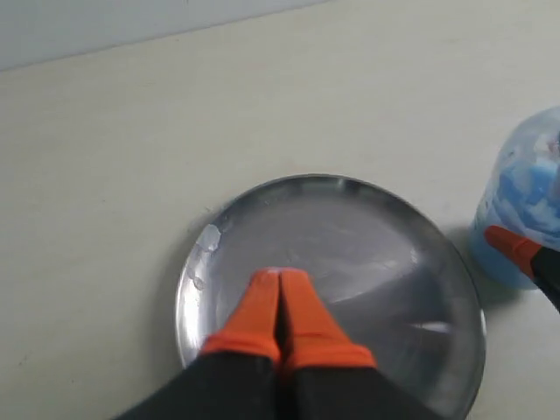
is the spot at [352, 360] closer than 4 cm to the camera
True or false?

False.

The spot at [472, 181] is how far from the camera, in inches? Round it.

18 in.

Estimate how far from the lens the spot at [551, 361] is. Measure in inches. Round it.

14 in.

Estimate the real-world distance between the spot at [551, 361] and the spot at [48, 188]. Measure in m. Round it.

0.48 m.

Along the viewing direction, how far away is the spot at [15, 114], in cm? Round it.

48 cm.

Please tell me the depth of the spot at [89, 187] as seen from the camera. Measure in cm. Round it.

43 cm.

